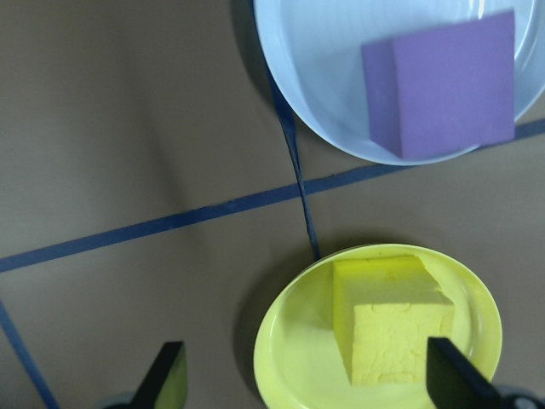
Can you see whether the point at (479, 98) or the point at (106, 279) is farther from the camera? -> the point at (106, 279)
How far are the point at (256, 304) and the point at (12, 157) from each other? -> about 20.7cm
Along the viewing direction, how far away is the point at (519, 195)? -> about 29.6cm
